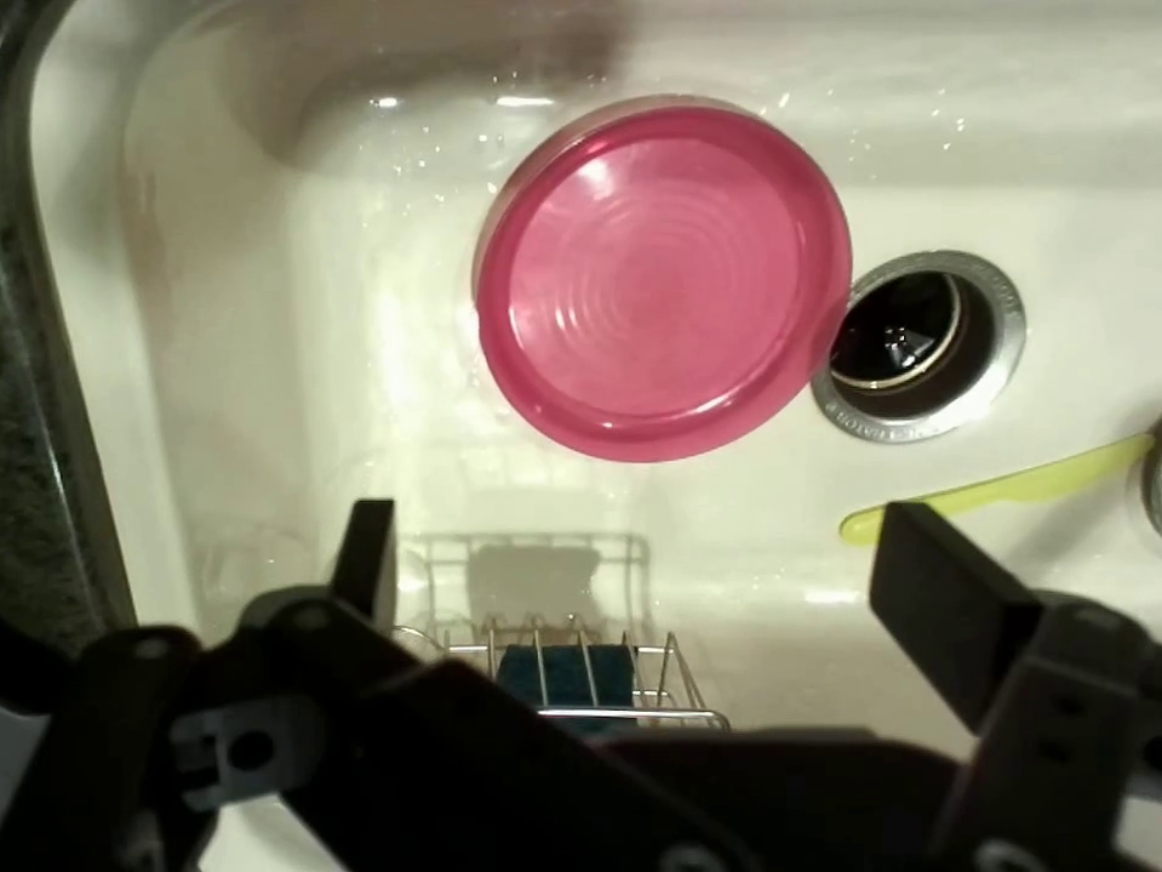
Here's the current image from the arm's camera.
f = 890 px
the pink plate physical width: 18.4 cm
estimated depth of the sink: 34.8 cm
the dark sponge camera depth: 42.7 cm
the pink plate camera depth: 45.5 cm
sensor-to-drain distance: 48.6 cm
